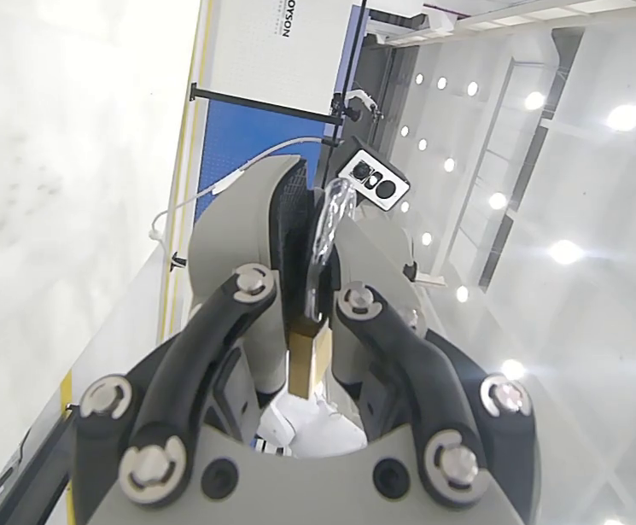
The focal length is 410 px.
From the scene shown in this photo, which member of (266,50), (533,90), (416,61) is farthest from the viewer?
(416,61)

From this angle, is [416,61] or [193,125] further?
[416,61]

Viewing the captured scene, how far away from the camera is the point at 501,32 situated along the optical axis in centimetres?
686.0

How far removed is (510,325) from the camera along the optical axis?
7.265 metres

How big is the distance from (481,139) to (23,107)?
832.7 centimetres

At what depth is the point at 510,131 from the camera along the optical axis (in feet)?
23.028

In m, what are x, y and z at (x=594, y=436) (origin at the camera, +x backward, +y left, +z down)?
(-6.010, -3.913, 2.467)

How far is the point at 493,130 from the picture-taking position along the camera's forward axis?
288.87 inches

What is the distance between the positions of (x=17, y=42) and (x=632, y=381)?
22.979 feet

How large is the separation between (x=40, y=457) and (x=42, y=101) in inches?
88.29

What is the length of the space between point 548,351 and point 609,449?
4.816 ft

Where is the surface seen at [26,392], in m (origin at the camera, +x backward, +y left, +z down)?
(-0.356, 0.248, 0.111)

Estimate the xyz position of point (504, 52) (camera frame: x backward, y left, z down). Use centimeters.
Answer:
(-688.0, -341.3, -379.3)

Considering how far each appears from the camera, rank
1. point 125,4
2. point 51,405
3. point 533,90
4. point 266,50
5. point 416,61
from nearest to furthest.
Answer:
point 125,4, point 51,405, point 266,50, point 533,90, point 416,61

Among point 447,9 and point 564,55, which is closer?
point 564,55

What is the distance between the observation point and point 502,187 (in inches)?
287.47

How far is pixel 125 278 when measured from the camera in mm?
555

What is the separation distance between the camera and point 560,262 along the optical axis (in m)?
6.259

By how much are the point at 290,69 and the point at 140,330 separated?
95.93 inches

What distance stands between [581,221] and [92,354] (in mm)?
6331

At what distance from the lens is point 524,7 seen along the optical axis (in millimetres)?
5749

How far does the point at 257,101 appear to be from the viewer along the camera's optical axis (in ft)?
10.211

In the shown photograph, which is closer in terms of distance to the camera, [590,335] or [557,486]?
[590,335]
